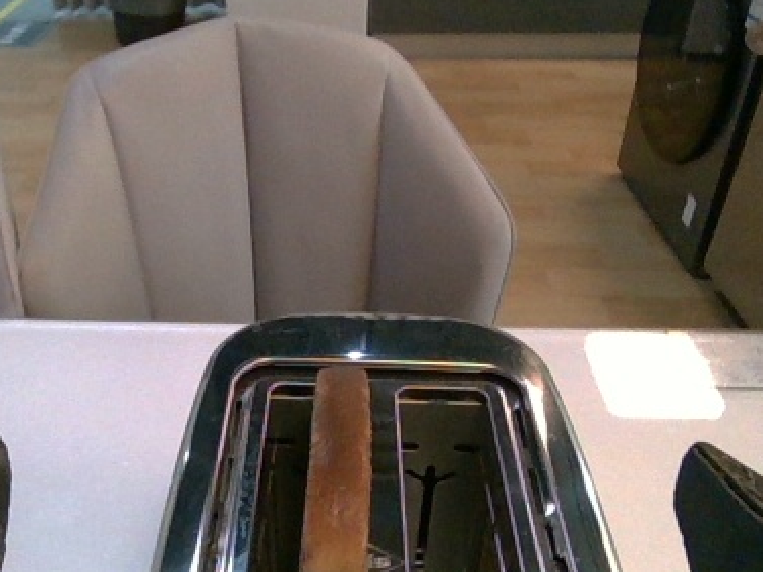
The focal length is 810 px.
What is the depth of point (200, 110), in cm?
85.4
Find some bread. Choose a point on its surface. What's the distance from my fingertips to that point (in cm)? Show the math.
Where the fingertips would meet: pixel (338, 465), depth ≈ 10.0 cm
Bread: pixel (336, 520), depth ≈ 23.4 cm
Ahead = object depth - fingertip depth = 23.4 - 10.0 = 13.4 cm
Right of the fingertips ≈ 1.0 cm
Down from the fingertips ≈ 4.6 cm
Straight-line distance = √(ahead² + right² + down²) = √(13.4² + 1.0² + 4.6²) = 14.2 cm
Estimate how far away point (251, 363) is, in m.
0.35
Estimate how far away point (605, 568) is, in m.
0.26
